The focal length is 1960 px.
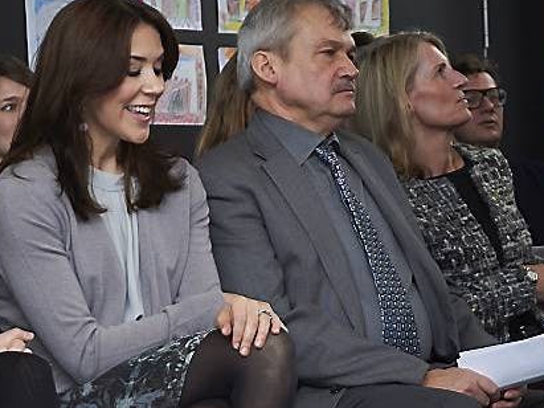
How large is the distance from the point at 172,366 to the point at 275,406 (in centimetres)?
18

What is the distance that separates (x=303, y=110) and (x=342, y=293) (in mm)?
393

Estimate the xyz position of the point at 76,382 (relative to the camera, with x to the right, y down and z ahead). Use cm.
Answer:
(-34, 31, 343)

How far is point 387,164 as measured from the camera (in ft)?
13.0

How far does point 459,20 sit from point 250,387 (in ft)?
12.3

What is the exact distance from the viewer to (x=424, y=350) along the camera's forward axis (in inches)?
149

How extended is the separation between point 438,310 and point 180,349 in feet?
2.45

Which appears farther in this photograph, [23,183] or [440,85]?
[440,85]

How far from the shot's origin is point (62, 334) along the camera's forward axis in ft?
11.1

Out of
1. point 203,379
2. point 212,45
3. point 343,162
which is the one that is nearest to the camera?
point 203,379

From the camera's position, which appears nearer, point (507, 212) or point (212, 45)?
point (507, 212)

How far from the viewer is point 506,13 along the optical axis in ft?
22.7

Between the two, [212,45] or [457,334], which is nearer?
[457,334]

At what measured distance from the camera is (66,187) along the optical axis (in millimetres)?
3487

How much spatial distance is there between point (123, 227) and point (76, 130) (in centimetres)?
19

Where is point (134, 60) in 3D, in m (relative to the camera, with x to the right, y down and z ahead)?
(-0.25, -0.26, 3.61)

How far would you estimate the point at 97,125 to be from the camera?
3594 millimetres

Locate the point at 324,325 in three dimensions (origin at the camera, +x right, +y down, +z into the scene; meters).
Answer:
(0.10, 0.22, 3.61)

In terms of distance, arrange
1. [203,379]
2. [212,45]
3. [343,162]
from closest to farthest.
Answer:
[203,379]
[343,162]
[212,45]

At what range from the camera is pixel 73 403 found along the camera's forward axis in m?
3.38

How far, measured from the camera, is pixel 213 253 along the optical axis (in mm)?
3740

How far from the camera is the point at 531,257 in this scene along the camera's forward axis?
172 inches

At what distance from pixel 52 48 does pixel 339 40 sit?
1.97 feet
